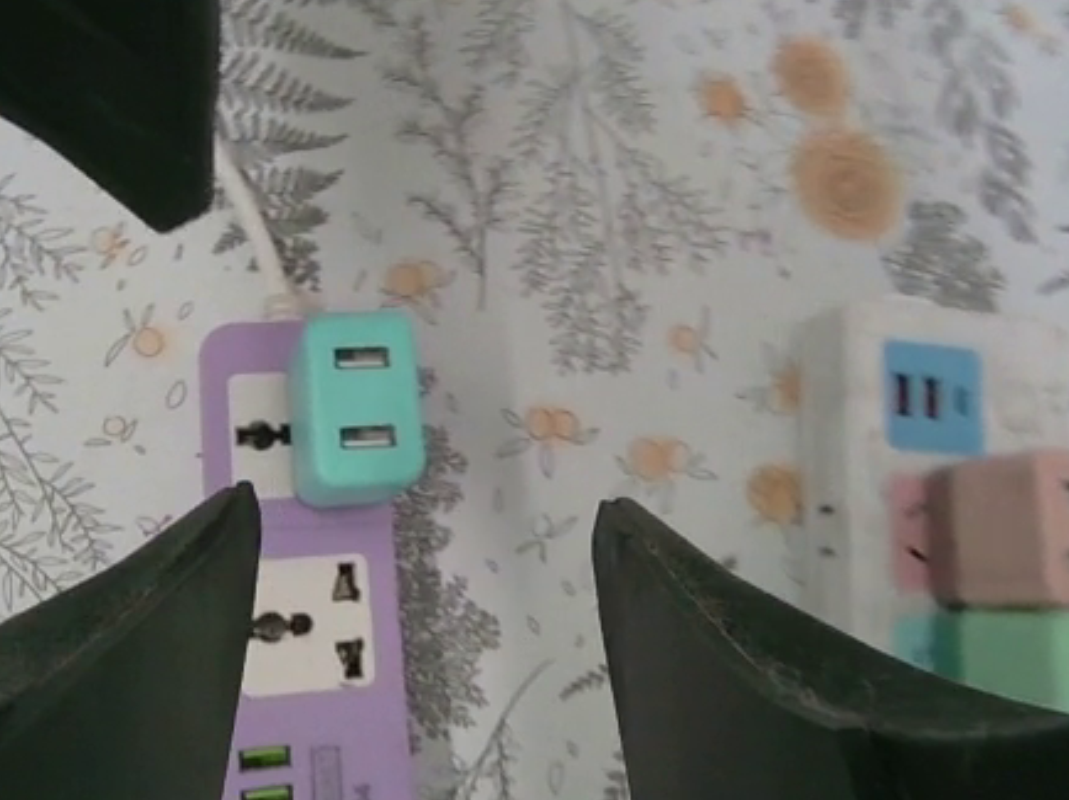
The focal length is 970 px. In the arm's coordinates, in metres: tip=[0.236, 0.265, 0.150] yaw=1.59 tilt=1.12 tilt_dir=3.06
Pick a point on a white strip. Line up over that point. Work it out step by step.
White strip: pixel (924, 397)
Spot straight below the gripper: (344, 564)
Offset right in the picture ≈ 0.177 m
Offset up in the picture ≈ 0.053 m
Picture right, in the arm's axes = (cos(yaw), sin(yaw)) = (cos(1.59), sin(1.59)) = (-0.019, 1.000)
Picture up, in the arm's axes = (-sin(yaw), cos(yaw)) = (-1.000, -0.019)
Move = offset right * picture right + offset up * picture up = 0.177 * (-0.019, 1.000) + 0.053 * (-1.000, -0.019) = (-0.056, 0.176) m
Goal = tip + move = (0.236, 0.265) + (-0.056, 0.176) = (0.180, 0.441) m
Distance to move = sqrt((-0.056)^2 + 0.176^2) = 0.185 m
Lined up already (within 0.02 m)? 0.185 >= 0.02, so no
